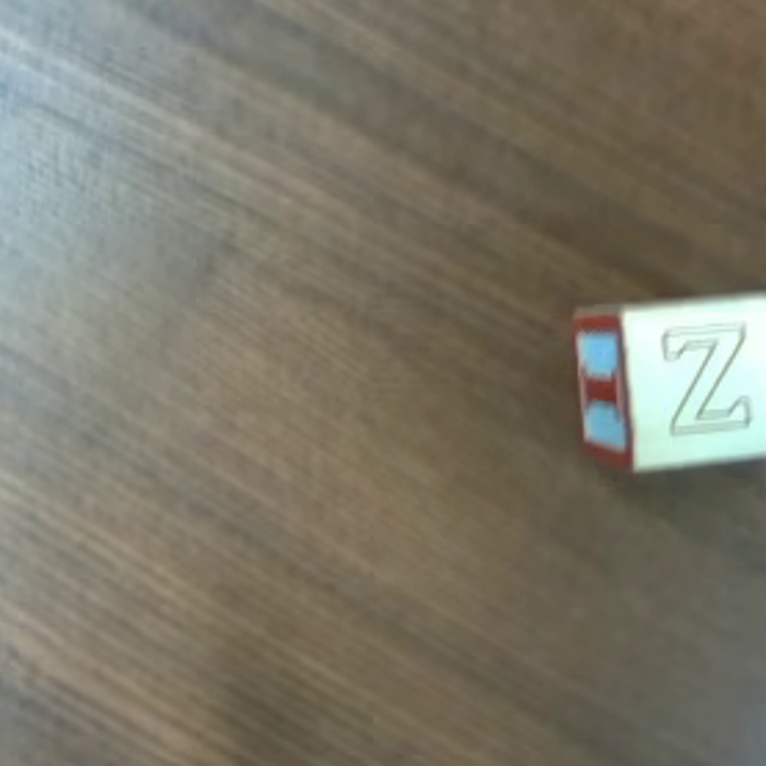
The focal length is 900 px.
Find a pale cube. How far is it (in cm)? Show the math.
Position in the image: (678, 358)
Endpoints: (676, 303), (690, 465)
Size in pixels = sqrt((690 - 676)^2 + (465 - 303)^2) = 163 px
Real size ≈ 3.0 cm
Distance from the camera = focal length * real size / size in pixels = 900 * 3.0 / 163 = 16.6 cm
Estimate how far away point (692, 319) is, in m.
0.16
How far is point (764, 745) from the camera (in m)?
0.20
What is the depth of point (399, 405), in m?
0.19
